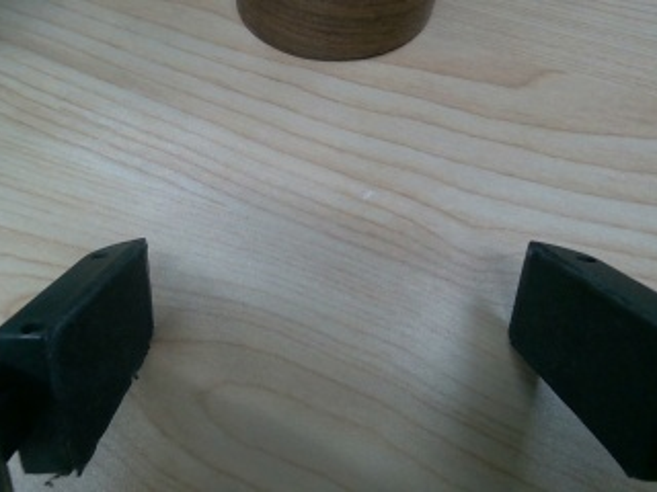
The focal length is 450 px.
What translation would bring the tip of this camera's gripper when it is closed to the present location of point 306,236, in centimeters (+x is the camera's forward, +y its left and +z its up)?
(0.1, 0.4, 1.1)

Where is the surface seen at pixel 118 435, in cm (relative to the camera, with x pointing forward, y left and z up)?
(8.8, 4.4, -4.0)

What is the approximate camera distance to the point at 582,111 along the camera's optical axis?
141 mm

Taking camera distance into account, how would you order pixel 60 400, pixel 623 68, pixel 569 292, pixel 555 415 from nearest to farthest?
pixel 60 400 → pixel 569 292 → pixel 555 415 → pixel 623 68

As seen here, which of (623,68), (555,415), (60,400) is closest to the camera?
(60,400)

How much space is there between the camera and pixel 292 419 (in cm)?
9.3

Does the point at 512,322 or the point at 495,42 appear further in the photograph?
the point at 495,42

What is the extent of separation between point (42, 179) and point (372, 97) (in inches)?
3.87

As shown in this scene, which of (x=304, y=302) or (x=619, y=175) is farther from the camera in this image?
(x=619, y=175)

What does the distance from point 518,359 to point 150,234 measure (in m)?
0.092

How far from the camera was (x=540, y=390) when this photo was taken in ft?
0.330

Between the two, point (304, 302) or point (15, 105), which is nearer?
point (304, 302)

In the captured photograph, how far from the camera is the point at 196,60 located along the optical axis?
140mm

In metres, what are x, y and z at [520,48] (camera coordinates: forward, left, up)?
(0.152, -0.062, 0.065)

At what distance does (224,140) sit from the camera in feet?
0.412

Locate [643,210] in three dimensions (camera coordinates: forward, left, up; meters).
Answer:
(0.125, -0.083, 0.009)

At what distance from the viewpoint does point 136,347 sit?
0.081 m

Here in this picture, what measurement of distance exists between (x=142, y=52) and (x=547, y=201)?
0.427 ft

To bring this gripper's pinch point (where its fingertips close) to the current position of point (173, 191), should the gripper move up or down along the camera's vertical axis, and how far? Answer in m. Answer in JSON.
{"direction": "up", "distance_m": 0.023}

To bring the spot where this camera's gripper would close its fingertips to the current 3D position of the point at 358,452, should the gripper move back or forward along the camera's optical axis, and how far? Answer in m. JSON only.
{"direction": "back", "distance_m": 0.021}

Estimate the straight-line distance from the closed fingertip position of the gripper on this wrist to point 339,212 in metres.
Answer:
0.019

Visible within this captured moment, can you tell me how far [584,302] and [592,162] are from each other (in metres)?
0.073

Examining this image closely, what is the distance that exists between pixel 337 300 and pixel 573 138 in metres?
0.086

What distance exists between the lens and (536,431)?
97 mm

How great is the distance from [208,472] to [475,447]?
5.5 centimetres

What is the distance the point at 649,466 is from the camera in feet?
0.216

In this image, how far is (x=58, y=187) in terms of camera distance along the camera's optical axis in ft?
0.375
